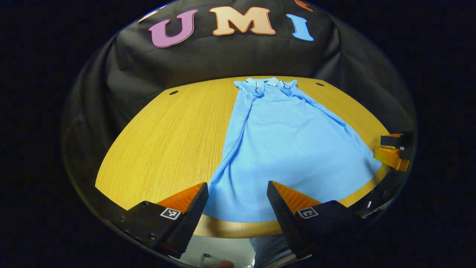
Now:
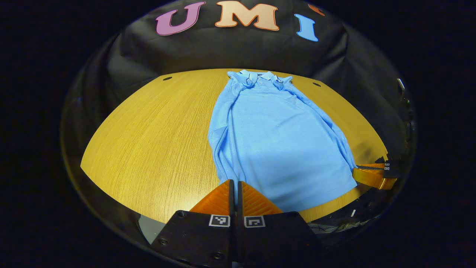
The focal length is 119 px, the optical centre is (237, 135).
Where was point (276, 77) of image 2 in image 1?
[282, 83]
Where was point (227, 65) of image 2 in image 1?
[230, 74]
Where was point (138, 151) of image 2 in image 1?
[163, 171]
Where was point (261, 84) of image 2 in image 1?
[270, 91]
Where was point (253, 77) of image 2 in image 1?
[260, 85]
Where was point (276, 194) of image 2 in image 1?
hidden
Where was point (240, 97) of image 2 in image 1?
[253, 108]
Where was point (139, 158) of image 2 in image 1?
[166, 178]
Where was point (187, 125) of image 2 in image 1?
[209, 142]
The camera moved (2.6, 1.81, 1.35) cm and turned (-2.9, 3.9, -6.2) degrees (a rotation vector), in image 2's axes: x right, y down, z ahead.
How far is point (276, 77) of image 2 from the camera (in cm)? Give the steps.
Same point in image 1: (282, 83)
Lens distortion: too large to triangulate
Estimated depth ≈ 41.8 cm
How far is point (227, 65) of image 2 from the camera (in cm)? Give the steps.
Same point in image 1: (230, 74)
Lens distortion: too large to triangulate
Estimated depth ≈ 56.4 cm
